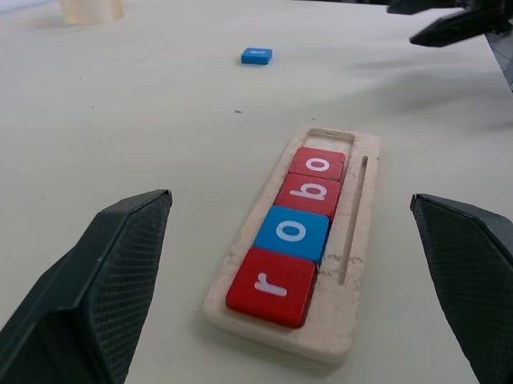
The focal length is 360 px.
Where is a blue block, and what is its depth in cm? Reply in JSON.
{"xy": [292, 232], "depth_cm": 16.0}
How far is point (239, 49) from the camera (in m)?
0.422
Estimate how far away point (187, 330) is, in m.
0.135
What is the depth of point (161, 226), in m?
0.098
